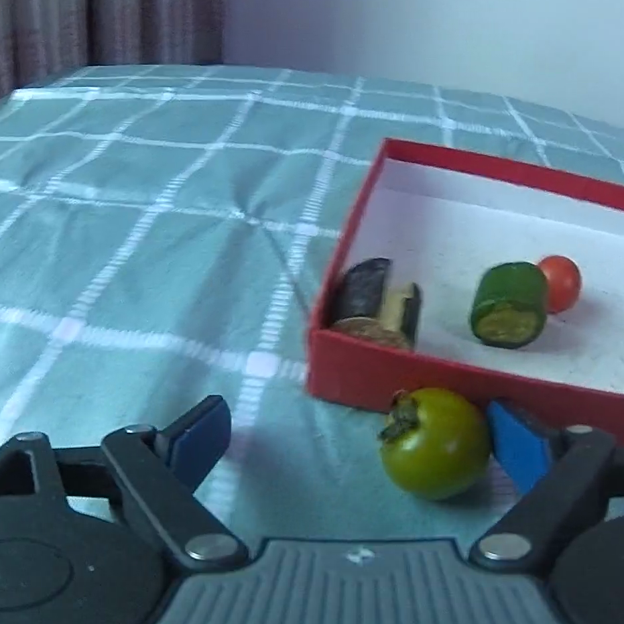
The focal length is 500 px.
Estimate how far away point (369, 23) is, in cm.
104.5
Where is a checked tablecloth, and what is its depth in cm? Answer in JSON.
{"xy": [73, 260], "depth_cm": 22.4}
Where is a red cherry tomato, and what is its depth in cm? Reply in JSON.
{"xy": [558, 281], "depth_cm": 22.1}
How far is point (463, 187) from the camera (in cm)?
30.9
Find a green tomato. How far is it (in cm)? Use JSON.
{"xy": [435, 452], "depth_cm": 13.3}
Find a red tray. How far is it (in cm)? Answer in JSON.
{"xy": [608, 415], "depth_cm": 15.3}
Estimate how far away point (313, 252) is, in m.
0.25
